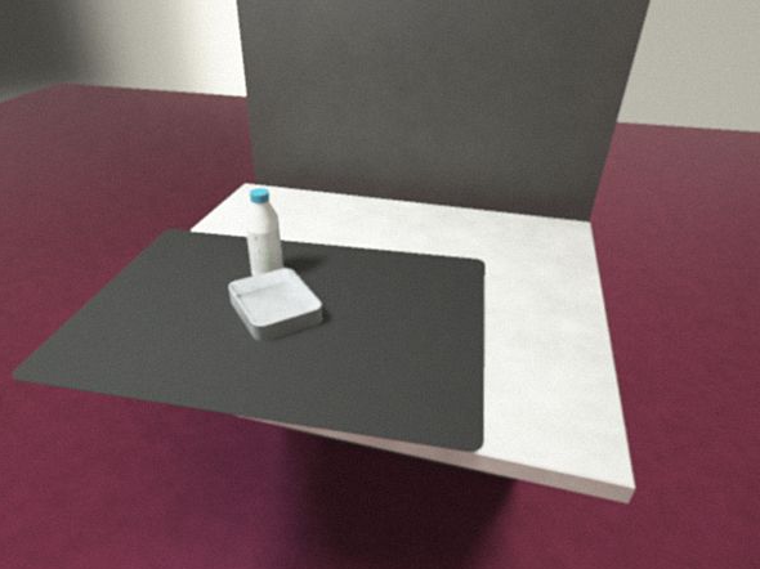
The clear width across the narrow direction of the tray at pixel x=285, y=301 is 9.8 cm.
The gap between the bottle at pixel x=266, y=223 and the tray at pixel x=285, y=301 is 1.7 cm.
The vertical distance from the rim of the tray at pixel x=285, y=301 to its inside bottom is 2.3 cm.
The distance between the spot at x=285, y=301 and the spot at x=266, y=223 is 12.1 cm.
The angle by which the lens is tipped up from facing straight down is 58°.
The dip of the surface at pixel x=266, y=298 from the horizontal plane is 0°.
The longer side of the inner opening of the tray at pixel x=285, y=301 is 12.1 cm.
